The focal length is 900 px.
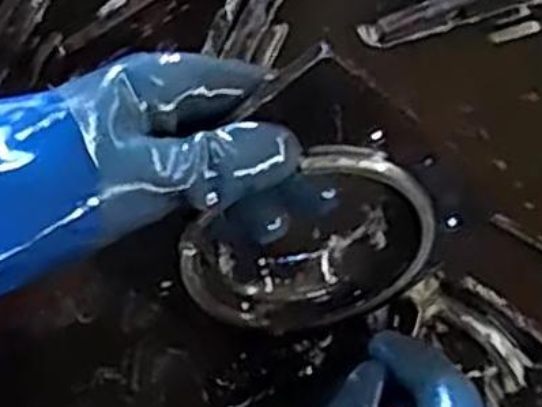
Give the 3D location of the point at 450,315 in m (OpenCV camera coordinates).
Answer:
(0.099, 0.062, 0.509)

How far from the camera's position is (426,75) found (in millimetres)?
577

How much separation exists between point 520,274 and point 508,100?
117 mm

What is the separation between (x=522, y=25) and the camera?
59.3 centimetres

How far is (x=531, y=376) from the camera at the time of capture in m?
0.511

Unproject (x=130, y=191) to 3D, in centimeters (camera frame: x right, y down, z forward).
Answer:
(-5.4, -0.5, 34.4)

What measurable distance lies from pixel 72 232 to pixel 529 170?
1.038 ft

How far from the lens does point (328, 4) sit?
22.99 inches

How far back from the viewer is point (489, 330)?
0.508 meters

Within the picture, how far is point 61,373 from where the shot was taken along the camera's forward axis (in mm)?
630

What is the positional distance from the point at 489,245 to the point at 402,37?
143mm

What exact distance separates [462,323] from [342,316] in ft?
0.282

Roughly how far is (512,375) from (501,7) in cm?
23.4

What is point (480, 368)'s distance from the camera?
1.685 ft

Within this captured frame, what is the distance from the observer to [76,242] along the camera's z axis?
0.345 metres

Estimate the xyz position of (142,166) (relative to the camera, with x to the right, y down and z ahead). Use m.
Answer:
(-0.050, -0.014, 0.346)

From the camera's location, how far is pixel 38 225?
0.335 metres
